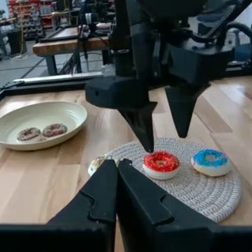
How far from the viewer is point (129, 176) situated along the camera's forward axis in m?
0.09

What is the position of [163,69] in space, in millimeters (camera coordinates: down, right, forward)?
(-64, 41, 298)

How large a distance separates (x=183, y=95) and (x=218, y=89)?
0.37 m

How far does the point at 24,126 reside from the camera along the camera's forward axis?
553 mm

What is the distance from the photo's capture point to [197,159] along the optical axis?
0.38 metres

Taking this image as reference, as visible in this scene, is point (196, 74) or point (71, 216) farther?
point (196, 74)

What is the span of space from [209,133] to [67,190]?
277 millimetres

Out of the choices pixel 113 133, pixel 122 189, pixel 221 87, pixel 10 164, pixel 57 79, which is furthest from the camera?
pixel 57 79

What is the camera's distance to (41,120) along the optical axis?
0.57 m

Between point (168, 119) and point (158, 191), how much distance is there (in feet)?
1.57

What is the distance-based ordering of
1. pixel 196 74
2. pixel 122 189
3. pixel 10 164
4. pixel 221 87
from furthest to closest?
pixel 221 87, pixel 10 164, pixel 196 74, pixel 122 189

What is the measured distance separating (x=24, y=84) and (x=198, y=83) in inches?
26.56

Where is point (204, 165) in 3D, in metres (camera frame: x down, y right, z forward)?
(0.054, 0.106, 0.362)

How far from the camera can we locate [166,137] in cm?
46.9

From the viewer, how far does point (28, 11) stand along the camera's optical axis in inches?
177.79

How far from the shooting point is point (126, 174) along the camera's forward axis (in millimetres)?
89

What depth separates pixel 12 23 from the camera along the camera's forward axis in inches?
179.58

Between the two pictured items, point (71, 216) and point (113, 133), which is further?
point (113, 133)

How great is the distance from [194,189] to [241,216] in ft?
0.20

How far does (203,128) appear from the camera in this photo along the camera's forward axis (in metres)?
0.51

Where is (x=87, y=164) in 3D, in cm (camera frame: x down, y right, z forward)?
(6.3, -6.5, 41.9)

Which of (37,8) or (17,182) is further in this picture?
(37,8)

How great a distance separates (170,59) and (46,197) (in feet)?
0.81
